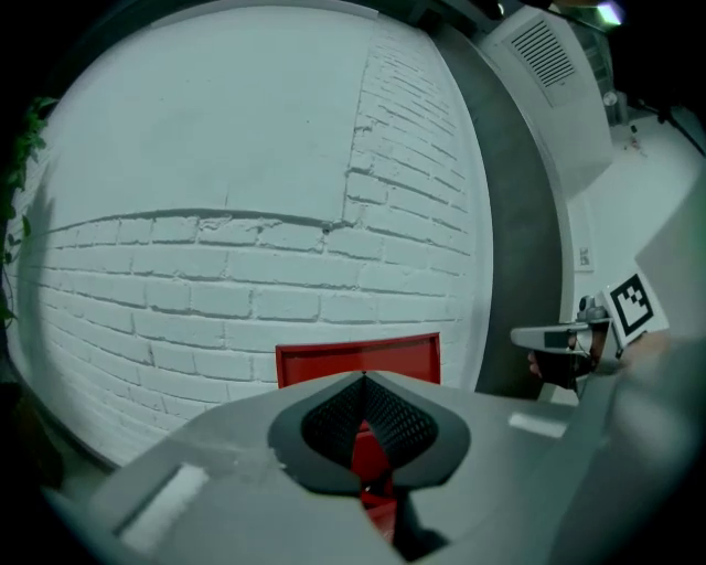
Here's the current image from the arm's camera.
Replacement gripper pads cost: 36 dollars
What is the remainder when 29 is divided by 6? The remainder is 5.
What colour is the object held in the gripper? Red
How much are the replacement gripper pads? 36 dollars
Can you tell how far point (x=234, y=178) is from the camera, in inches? 9.0
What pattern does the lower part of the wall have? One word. Brick
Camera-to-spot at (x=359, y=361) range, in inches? 12.6
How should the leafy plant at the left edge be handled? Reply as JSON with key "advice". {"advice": "Avoid pulling or crushing the leaves and stems."}
